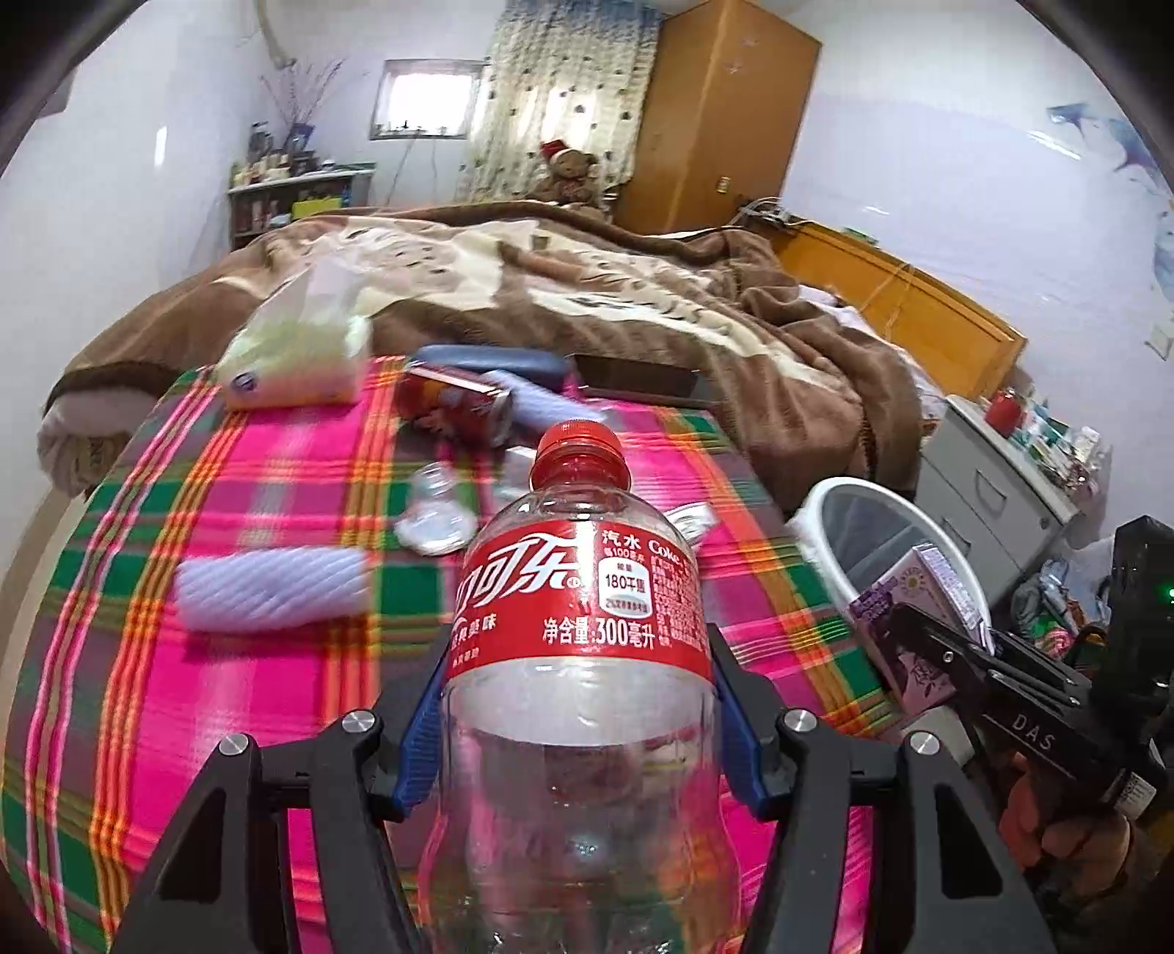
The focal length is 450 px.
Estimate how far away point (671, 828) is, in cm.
6.5
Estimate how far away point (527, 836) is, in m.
0.063
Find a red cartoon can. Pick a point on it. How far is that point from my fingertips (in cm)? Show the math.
Where the fingertips would meet: at (581, 632), depth ~ 13.1 cm
Red cartoon can: at (458, 405), depth ~ 30.1 cm
Ahead = object depth - fingertip depth = 30.1 - 13.1 = 17.0 cm
Right of the fingertips ~ -8.6 cm
Down from the fingertips ~ -11.1 cm
Total distance = sqrt(ahead**2 + right**2 + down**2) = sqrt(17.0**2 + (-8.6)**2 + (-11.1)**2) = 22.0 cm
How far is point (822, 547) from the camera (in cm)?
32.1
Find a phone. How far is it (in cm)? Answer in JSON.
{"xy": [646, 382], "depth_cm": 45.0}
